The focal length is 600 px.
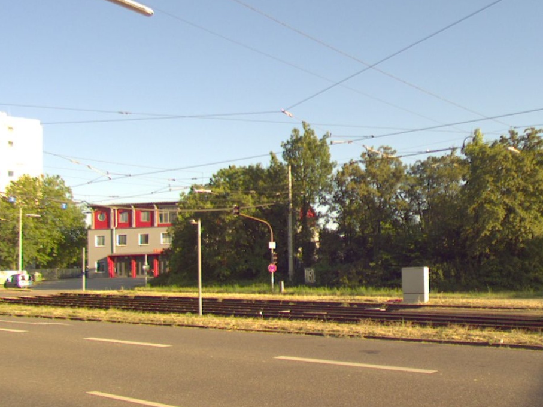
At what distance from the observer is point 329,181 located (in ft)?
193

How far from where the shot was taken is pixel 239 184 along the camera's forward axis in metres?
66.2

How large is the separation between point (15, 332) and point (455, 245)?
35147mm

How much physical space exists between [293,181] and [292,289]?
11354 millimetres

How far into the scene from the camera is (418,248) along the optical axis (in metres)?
44.4

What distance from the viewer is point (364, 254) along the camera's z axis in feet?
163

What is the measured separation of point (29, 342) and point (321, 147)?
42861mm

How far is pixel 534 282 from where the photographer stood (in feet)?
133

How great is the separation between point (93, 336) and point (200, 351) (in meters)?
4.95

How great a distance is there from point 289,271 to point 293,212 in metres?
6.02

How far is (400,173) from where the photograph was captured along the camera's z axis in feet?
158

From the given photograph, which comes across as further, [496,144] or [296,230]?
[296,230]

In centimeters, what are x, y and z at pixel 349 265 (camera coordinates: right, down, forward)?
(696, 527, 5189)

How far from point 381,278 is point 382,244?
5.14m

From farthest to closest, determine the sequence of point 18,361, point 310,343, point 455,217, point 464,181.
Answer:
point 464,181
point 455,217
point 310,343
point 18,361

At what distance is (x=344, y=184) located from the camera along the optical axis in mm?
48351

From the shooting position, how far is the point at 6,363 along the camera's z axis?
10.6 metres

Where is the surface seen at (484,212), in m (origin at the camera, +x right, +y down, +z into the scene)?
(14.49, 0.55, 39.61)

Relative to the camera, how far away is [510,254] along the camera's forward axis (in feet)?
136

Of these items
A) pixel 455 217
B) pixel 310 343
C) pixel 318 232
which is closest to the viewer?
pixel 310 343

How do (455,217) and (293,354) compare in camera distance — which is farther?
(455,217)

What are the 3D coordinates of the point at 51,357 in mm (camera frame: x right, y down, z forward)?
(-3980, 2736, 11098)
